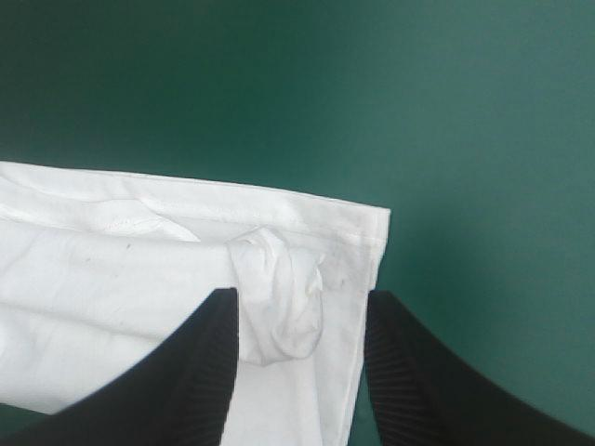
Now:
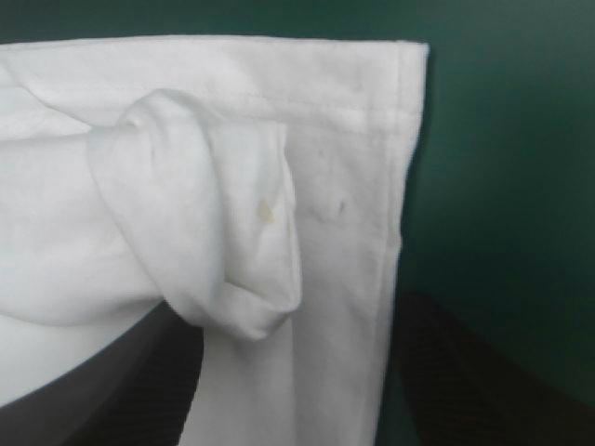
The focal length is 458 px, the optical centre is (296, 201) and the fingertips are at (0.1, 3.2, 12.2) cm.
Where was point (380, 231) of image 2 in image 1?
[363, 295]
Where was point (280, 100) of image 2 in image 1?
[314, 226]
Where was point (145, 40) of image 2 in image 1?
[237, 186]
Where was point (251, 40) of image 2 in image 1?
[302, 195]
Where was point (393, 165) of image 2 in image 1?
[373, 262]
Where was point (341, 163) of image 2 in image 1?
[344, 260]
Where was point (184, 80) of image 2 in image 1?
[259, 209]
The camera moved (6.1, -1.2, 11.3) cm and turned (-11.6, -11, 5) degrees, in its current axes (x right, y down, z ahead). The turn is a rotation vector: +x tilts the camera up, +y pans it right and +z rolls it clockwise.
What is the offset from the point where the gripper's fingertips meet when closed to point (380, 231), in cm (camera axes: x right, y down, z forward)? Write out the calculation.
Match in image 1: (363, 295)
Lens distortion: small
With the camera's turn undone = (363, 295) rotated by (11.6, 11, -5) degrees = (459, 193)
Disparity in x = 459 - 380 = 79 px
Pixels from centre = 459 - 296 = 163 px
Depth = (focal length * move right - pixels from centre * move ahead) / disparity = (458 * 6.1 - 163 * 11.3) / 79 = (2793.8 - 1841.9) / 79 = 951.9 / 79 = 12.0 cm
Right of the camera = (x - centre x) * depth / focal length = (380 - 296) * 12.0 / 458 = 2.2 cm
Down from the camera = (y - centre y) * depth / focal length = (231 - 201) * 12.0 / 458 = 0.8 cm
From the fingertips = (right, down, depth) - fingertips = (2.2, 0.8, 12.0) - (0.1, 3.2, 12.2) = (2.1, -2.4, -0.2) cm
Between the fingers? no
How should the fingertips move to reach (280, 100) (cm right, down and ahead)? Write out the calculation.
Match in image 1: (314, 226)
Lens distortion: small
With the camera's turn undone = (314, 226) rotated by (11.6, 11, -5) degrees = (403, 126)
Disparity in x = 403 - 280 = 123 px
Pixels from centre = 403 - 296 = 107 px
Depth = (focal length * move right - pixels from centre * move ahead) / disparity = (458 * 6.1 - 107 * 11.3) / 123 = (2793.8 - 1209.1) / 123 = 1584.7 / 123 = 12.9 cm
Right of the camera = (x - centre x) * depth / focal length = (280 - 296) * 12.9 / 458 = -0.5 cm
Down from the camera = (y - centre y) * depth / focal length = (100 - 201) * 12.9 / 458 = -2.8 cm
From the fingertips = (right, down, depth) - fingertips = (-0.5, -2.8, 12.9) - (0.1, 3.2, 12.2) = (-0.6, -6.0, 0.7) cm
Between the fingers? no
